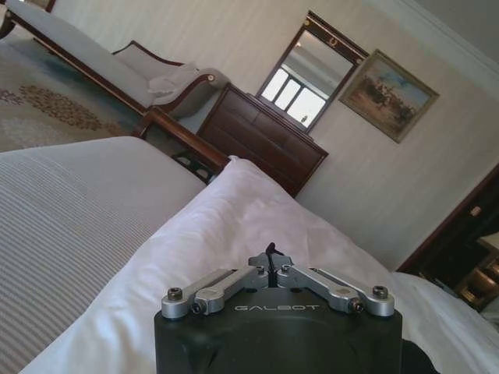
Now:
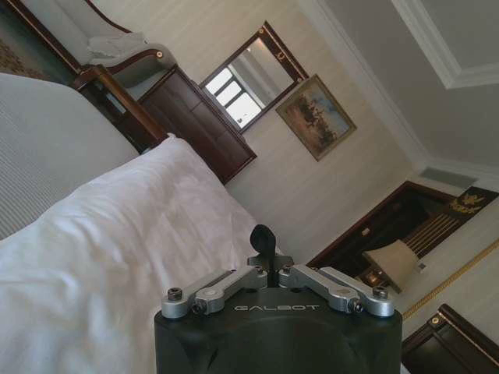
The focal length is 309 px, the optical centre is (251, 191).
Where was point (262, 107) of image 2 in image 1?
[325, 98]
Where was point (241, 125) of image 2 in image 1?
[306, 124]
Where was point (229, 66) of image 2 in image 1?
[283, 66]
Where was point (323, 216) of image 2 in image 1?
[417, 202]
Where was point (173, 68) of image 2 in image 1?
[226, 86]
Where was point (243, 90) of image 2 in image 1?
[302, 86]
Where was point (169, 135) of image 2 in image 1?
[231, 157]
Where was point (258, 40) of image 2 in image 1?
[305, 32]
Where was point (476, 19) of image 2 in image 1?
out of view
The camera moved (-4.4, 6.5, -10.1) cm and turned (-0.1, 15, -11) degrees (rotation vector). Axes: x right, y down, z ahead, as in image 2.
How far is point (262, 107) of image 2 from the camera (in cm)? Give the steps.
Match in image 1: (325, 98)
Lens distortion: small
With the camera's turn undone = (325, 98) rotated by (0.1, -15, 11) degrees = (259, 108)
Shift in x = 259 − 262 = -3 px, too small to triangulate
Depth ≈ 343.7 cm
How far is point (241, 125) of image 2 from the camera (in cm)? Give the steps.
Match in image 1: (306, 124)
Lens distortion: small
With the camera's turn undone = (306, 124) rotated by (0.1, -15, 11) degrees = (237, 128)
Shift in x = 237 − 241 = -4 px, too small to triangulate
Depth ≈ 345.1 cm
